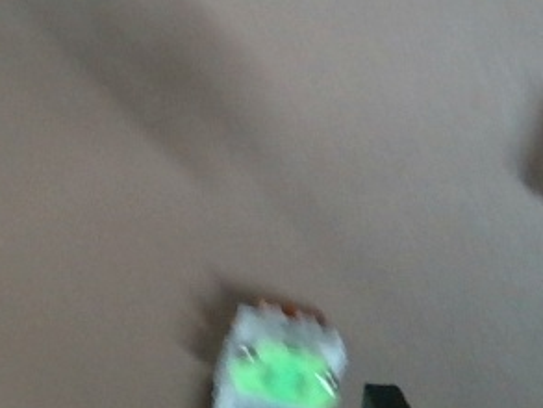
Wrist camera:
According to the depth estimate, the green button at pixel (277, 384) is 24.5 cm from the camera.
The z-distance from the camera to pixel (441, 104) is 24.0 cm.
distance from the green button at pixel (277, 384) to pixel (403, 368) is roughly 5.8 cm
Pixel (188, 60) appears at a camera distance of 23.2 cm.
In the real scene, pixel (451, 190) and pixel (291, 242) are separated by 5.7 cm, point to point.
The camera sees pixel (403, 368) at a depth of 27.9 cm.
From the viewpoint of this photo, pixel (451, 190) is 25.2 cm away.
